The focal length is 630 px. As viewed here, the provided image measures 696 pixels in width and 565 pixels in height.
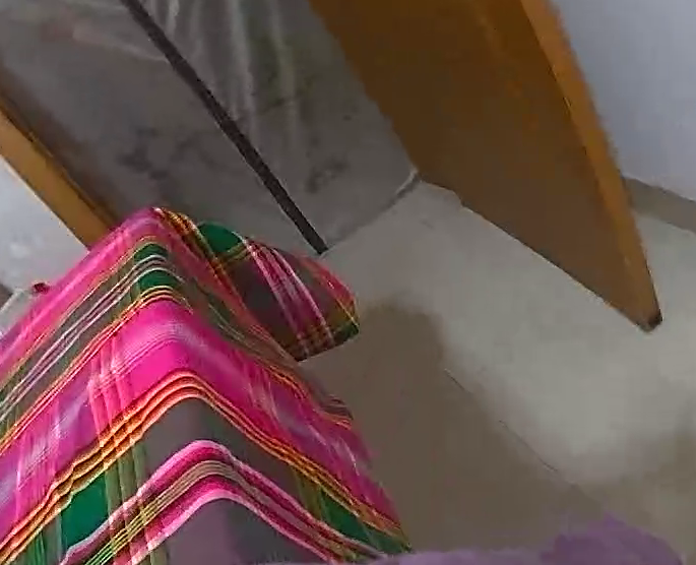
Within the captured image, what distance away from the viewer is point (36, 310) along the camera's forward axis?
2.045 ft

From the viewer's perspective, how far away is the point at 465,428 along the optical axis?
1.11 meters

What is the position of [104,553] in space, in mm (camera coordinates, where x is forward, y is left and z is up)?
(231, 106, -109)

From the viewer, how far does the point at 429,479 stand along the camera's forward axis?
1068mm

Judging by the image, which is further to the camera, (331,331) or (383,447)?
(383,447)

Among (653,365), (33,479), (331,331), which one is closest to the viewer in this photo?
(33,479)

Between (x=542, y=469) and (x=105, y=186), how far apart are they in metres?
1.32

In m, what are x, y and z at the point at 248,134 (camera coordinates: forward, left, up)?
(1.744, 0.282, 0.431)

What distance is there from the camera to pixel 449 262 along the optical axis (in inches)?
61.28

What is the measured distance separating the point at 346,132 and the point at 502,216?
0.61 metres

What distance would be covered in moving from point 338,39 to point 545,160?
0.88 metres

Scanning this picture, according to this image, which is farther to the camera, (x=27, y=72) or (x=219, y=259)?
(x=27, y=72)

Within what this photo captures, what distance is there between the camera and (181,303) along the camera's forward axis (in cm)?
40.6

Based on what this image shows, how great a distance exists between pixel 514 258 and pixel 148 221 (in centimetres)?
100.3

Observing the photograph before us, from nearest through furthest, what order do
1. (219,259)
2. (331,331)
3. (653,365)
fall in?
(219,259)
(331,331)
(653,365)

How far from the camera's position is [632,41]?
39.97 inches

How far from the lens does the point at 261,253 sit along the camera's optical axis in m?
0.74

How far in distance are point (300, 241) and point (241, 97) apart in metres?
0.48

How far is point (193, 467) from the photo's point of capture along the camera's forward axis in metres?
0.24

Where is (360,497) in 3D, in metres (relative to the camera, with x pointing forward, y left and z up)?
(0.379, -0.007, -0.136)

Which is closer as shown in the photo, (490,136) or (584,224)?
(584,224)

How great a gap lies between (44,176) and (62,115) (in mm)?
307

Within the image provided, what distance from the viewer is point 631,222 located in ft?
3.10
